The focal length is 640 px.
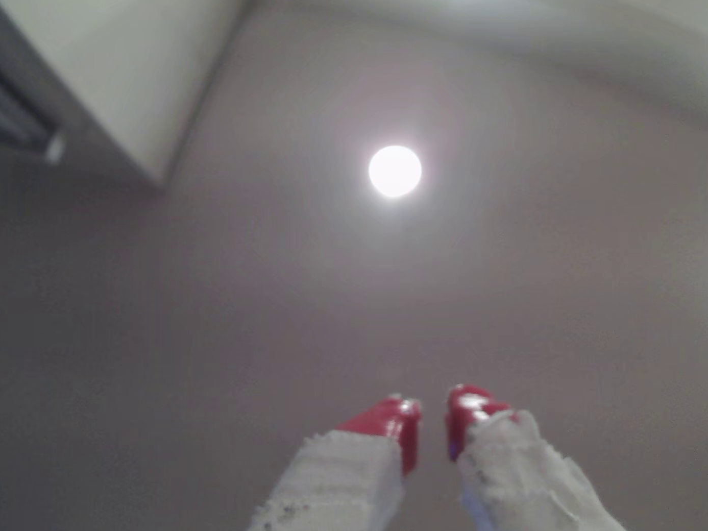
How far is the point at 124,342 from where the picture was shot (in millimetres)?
1123

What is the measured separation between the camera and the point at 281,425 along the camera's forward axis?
3.556 ft

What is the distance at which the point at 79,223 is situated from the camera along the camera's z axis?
1.170 metres

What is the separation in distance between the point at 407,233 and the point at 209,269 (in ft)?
1.207

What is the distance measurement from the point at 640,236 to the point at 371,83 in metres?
0.602

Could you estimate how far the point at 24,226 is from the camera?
3.867 feet

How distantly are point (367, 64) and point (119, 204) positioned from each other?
56.3cm

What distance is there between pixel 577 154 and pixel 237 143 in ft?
2.146

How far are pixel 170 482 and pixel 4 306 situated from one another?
525mm

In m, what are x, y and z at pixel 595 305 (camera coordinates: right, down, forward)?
(0.445, 0.073, 1.096)

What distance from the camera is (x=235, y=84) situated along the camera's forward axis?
3.912 ft

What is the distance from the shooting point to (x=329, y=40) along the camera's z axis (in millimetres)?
1200

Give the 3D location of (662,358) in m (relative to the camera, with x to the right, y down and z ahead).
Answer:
(0.588, 0.178, 1.075)

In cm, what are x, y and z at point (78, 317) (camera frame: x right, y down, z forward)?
(-55.0, 10.1, 113.6)

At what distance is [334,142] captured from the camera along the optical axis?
45.83 inches

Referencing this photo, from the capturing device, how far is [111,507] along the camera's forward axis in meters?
1.070

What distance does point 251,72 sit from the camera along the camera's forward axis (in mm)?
1196

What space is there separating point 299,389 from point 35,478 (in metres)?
0.629
